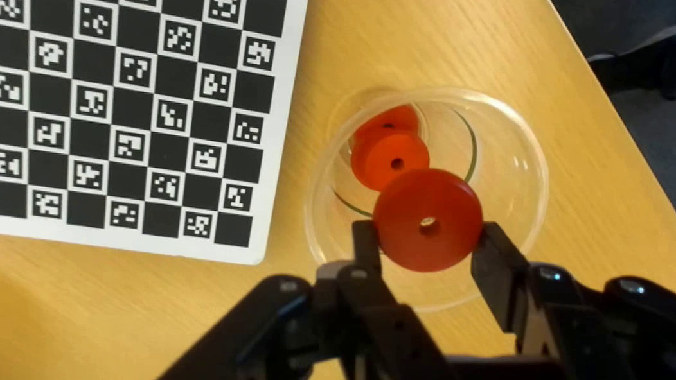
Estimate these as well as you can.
Say whether the surface at (242,255) sits closer to the lens than the surface at (400,239) does. Return JSON.
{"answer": false}
Tell me the distance between the surface at (242,255) and the surface at (400,239). (in centimeters) A rough figure will do. Return JSON.
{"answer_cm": 14}
Checking: how far is the surface at (162,335) from my camera right now (centimeters)? A rough figure will do. Return JSON.
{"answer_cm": 32}
